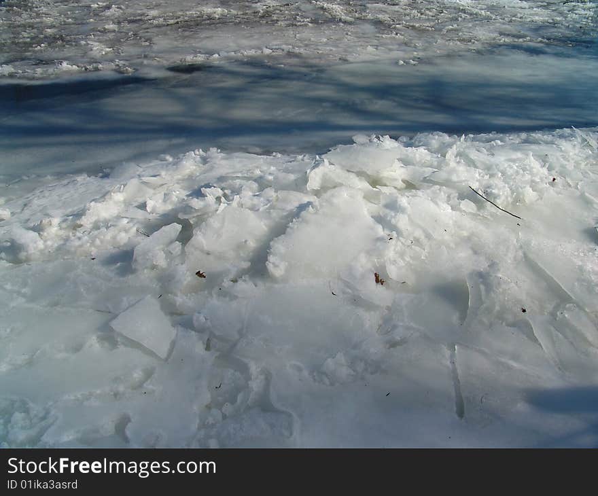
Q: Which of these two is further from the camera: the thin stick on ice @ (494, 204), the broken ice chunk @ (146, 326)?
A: the thin stick on ice
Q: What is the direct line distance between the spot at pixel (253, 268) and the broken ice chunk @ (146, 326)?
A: 67 cm
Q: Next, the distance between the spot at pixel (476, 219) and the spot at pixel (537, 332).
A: 88 cm
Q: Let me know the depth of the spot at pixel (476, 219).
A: 356 cm
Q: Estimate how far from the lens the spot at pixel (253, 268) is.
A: 326 cm
